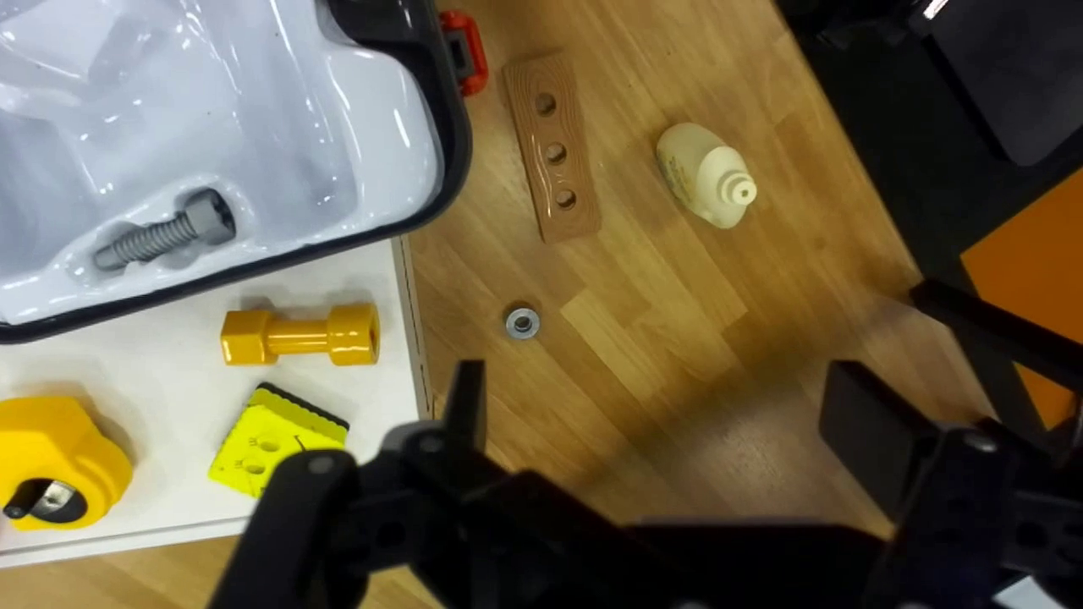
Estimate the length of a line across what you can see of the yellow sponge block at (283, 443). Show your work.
Real size: about 5.6 cm
Edge pixels: (254, 498), (304, 405)
Apparent size = sqrt((304 - 254)^2 + (498 - 405)^2) = 106 px
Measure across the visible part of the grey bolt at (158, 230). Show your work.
Real size: about 4.6 cm
Edge pixels: (112, 242), (230, 212)
Apparent size = sqrt((230 - 112)^2 + (242 - 212)^2) = 122 px
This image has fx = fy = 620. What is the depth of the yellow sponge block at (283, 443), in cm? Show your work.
Depth = focal length * real size / apparent size = 620 * 5.6 / 106 = 32.8 cm
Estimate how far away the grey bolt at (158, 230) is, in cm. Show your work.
Depth = focal length * real size / apparent size = 620 * 4.6 / 122 = 23.4 cm
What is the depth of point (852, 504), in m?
0.585
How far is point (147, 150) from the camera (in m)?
0.253
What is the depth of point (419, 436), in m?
0.115
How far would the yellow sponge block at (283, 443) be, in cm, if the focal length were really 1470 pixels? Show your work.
Depth = focal length * real size / apparent size = 1470 * 5.6 / 106 = 77.7 cm
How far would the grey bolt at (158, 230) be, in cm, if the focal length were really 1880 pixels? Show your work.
Depth = focal length * real size / apparent size = 1880 * 4.6 / 122 = 70.9 cm
